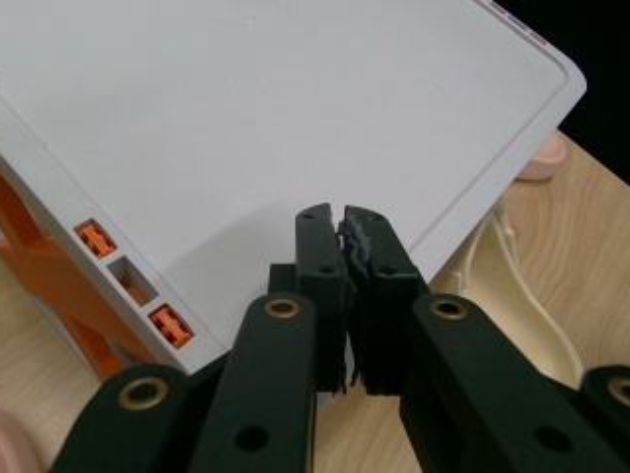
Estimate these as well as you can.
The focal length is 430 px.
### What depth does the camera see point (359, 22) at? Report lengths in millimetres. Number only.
183

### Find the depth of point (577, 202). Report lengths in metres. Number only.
0.469

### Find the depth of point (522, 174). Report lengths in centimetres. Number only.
44.7

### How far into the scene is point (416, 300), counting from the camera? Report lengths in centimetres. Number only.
7.6

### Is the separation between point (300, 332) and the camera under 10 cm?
yes

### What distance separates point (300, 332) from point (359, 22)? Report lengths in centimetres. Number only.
15.9

